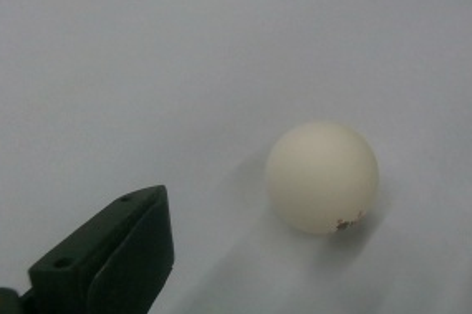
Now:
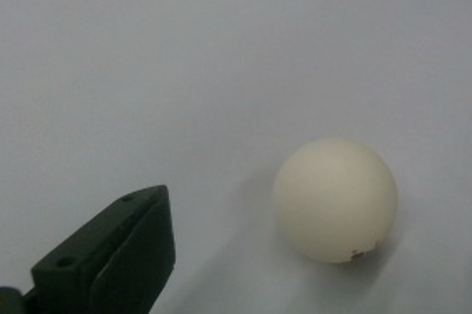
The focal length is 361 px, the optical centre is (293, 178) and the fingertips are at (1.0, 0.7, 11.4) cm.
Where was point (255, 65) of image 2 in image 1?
[249, 61]
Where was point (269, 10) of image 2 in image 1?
[262, 10]
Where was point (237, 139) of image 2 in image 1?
[232, 130]
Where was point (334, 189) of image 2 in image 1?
[321, 167]
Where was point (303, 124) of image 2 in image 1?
[295, 116]
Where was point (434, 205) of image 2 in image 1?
[417, 187]
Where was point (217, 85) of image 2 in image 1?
[213, 80]
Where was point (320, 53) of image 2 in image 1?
[311, 50]
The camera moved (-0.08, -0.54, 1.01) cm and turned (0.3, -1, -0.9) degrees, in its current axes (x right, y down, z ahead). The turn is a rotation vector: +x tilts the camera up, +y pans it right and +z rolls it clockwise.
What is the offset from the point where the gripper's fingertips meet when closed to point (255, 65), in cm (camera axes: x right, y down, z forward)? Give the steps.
In image 1: (249, 61)
Lens distortion: small
With the camera's turn undone = (249, 61) rotated by (-0.3, 1, 0.9) degrees = (257, 63)
Disparity in x = 257 - 255 = 2 px, too small to triangulate
Depth by eye: about 19.0 cm
Right of the camera = (x - centre x) * depth / focal length = (255 - 293) * 19.0 / 361 = -2.0 cm
Down from the camera = (y - centre y) * depth / focal length = (65 - 178) * 19.0 / 361 = -5.9 cm
Offset = (right, down, depth) - fingertips = (-2.0, -5.9, 19.0) - (1.0, 0.7, 11.4) = (-3.0, -6.6, 7.6) cm
Between the fingers? no
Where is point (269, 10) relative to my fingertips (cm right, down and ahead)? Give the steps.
In image 1: (262, 10)
Lens distortion: small
With the camera's turn undone = (262, 10) rotated by (-0.3, 1, 0.9) degrees = (271, 12)
Disparity in x = 271 - 269 = 2 px, too small to triangulate
Depth by eye: about 22.5 cm
Right of the camera = (x - centre x) * depth / focal length = (269 - 293) * 22.5 / 361 = -1.5 cm
Down from the camera = (y - centre y) * depth / focal length = (10 - 178) * 22.5 / 361 = -10.5 cm
Offset = (right, down, depth) - fingertips = (-1.5, -10.5, 22.5) - (1.0, 0.7, 11.4) = (-2.5, -11.2, 11.1) cm
Between the fingers? no
